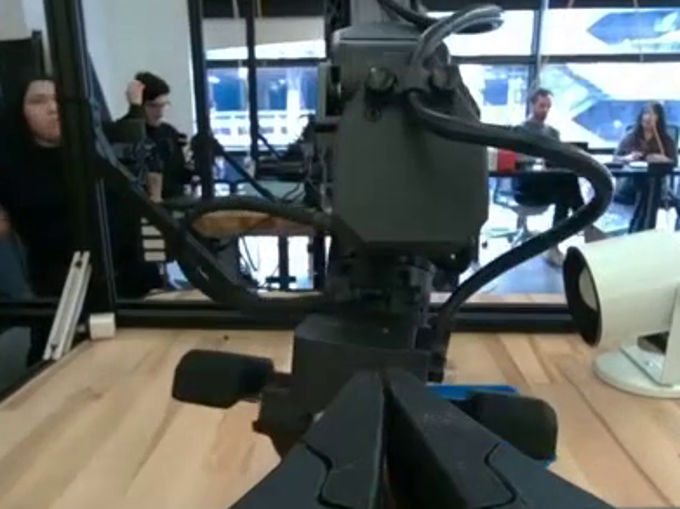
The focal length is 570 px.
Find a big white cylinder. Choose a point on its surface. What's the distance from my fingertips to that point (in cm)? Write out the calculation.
Where the fingertips would meet: pixel (392, 400), depth ≈ 10.9 cm
Big white cylinder: pixel (628, 271), depth ≈ 54.4 cm
Forward = object depth - fingertip depth = 54.4 - 10.9 = 43.5 cm
Right of the fingertips ≈ 27.1 cm
Down from the fingertips ≈ -5.0 cm
Straight-line distance = √(forward² + right² + down²) = √(43.5² + 27.1² + (-5.0)²) = 51.5 cm
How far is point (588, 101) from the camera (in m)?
4.030
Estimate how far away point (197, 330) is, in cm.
76.5
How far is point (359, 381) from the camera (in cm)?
9.9
